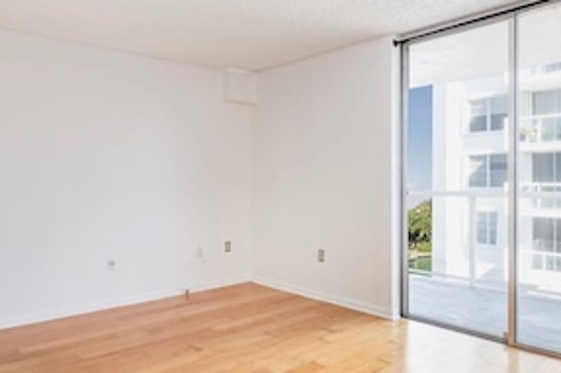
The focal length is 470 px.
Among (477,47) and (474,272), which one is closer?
(477,47)

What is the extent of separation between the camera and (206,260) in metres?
4.90

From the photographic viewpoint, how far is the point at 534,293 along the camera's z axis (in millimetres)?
4427

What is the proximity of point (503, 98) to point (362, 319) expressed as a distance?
86.2 inches

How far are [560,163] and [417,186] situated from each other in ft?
3.55

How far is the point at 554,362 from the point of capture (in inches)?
117

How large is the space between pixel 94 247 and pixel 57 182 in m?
0.65

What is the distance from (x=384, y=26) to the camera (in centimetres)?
364

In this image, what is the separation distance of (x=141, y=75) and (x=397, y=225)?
2734mm

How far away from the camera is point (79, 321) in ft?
12.4

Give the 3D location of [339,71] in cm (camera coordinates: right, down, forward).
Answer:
(55, -109, 432)

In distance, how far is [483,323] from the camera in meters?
3.71

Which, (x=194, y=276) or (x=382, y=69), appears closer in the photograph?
(x=382, y=69)

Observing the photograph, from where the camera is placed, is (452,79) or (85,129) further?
(452,79)

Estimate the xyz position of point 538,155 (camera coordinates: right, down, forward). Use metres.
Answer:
(1.89, -0.24, 3.41)

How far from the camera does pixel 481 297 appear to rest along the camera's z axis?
4.45 meters

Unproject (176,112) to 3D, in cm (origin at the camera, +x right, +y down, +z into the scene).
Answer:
(-104, -76, 464)

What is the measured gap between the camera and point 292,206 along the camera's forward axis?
15.7 feet

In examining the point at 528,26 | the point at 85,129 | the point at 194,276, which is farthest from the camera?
the point at 194,276

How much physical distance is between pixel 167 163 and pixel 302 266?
5.55 feet

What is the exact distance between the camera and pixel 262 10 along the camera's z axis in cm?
328

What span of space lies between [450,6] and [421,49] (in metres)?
0.82

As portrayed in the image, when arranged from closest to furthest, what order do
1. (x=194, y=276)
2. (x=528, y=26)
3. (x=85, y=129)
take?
(x=528, y=26)
(x=85, y=129)
(x=194, y=276)
